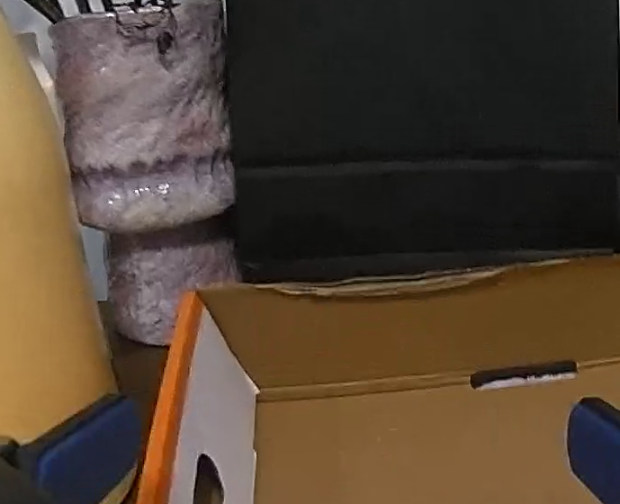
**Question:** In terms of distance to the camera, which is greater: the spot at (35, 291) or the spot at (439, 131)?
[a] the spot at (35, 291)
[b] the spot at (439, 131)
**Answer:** b

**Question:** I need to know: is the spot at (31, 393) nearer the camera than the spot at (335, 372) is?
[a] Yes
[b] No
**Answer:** a

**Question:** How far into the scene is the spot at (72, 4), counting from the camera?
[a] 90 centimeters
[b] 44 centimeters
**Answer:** b

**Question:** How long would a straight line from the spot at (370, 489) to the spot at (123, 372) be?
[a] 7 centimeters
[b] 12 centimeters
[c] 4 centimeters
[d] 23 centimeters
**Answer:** d

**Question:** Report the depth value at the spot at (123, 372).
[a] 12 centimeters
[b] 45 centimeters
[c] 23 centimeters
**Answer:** b

